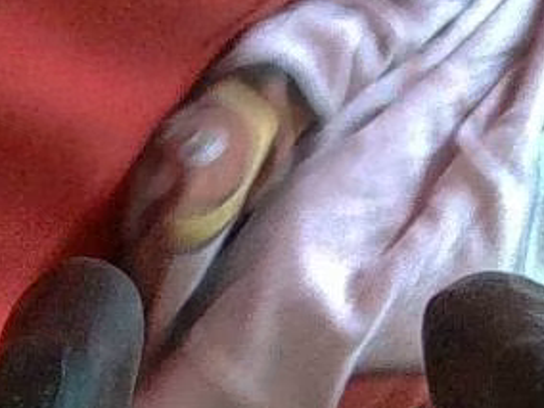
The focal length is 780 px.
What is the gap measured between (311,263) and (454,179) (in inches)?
2.95

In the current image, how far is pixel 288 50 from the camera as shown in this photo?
29.7cm

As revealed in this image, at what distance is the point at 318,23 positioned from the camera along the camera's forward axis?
0.312 metres

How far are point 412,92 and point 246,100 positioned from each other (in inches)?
3.48

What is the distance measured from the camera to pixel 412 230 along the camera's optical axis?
0.302 metres

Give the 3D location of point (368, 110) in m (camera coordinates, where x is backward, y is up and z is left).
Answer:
(-0.323, 0.038, -0.038)

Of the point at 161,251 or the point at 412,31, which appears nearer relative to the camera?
the point at 161,251

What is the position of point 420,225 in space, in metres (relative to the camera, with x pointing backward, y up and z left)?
(-0.304, -0.009, -0.057)

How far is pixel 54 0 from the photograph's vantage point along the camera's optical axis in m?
0.130

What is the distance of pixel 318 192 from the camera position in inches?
11.71

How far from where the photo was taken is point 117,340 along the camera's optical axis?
86 millimetres

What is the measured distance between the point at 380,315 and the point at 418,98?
0.099 m

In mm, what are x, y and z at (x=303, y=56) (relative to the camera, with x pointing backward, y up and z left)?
(-301, 56, -11)

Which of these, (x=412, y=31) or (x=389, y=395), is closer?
(x=389, y=395)

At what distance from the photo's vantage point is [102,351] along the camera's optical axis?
0.259ft

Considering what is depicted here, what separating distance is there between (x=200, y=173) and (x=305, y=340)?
0.072 metres

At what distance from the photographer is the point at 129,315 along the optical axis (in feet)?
0.310

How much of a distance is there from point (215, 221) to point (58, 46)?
0.425 ft

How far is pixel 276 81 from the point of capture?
29.0 cm

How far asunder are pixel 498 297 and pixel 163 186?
177 millimetres
